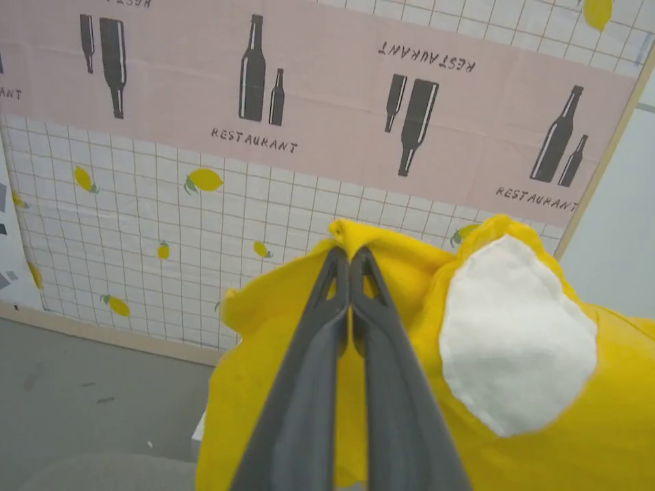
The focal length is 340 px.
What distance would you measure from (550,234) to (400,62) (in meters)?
0.476

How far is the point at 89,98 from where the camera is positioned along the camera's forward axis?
0.647 meters

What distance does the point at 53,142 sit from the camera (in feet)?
2.285

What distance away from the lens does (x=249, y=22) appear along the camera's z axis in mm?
566

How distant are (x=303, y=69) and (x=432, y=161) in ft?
0.990

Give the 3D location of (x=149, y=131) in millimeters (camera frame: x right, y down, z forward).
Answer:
(-359, -231, 668)

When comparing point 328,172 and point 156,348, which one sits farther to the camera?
point 156,348

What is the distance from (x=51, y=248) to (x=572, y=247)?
1.378m

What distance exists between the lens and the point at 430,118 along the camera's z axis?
2.022ft

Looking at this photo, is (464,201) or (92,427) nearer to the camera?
(464,201)

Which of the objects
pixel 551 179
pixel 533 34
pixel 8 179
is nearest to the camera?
pixel 533 34

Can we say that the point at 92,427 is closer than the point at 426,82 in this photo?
No

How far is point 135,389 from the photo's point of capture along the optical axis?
34.45 inches

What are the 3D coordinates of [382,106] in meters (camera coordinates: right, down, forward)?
(0.104, -0.265, 0.614)

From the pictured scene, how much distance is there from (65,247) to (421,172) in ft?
2.832

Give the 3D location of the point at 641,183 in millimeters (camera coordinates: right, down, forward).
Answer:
(817, -162, 805)

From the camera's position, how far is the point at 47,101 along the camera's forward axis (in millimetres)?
657

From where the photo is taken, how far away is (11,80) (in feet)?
2.106

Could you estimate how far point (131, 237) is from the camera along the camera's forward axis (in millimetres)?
789

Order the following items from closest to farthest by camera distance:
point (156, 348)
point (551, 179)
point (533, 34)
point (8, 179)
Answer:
point (533, 34)
point (551, 179)
point (8, 179)
point (156, 348)

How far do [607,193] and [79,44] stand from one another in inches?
49.05

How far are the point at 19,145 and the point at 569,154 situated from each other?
1.148 m

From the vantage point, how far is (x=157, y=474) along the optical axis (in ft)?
1.331
